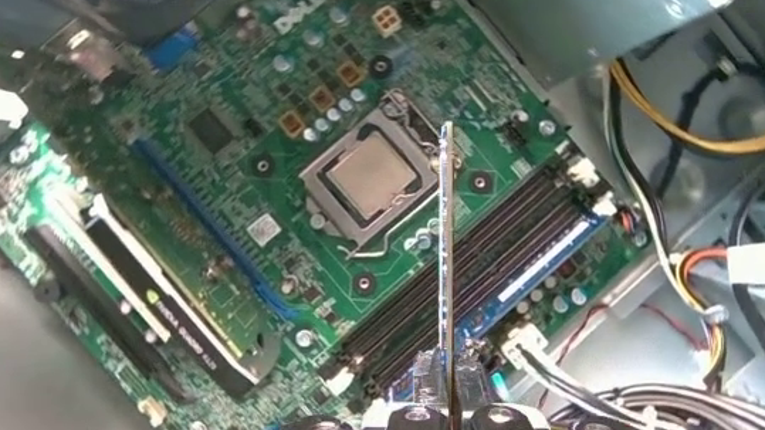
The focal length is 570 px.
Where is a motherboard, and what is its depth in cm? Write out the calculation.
Position in the image: (213, 197)
Opposite edges: (87, 347), (473, 21)
Apparent size = sqrt((473 - 87)**2 + (347 - 21)**2) = 505 px
True size ~ 24.4 cm
Distance = focal length * true size / apparent size = 570 * 24.4 / 505 = 27.5 cm
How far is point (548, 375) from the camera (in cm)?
24.0
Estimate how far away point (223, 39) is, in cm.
27.4
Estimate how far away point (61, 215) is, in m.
0.255
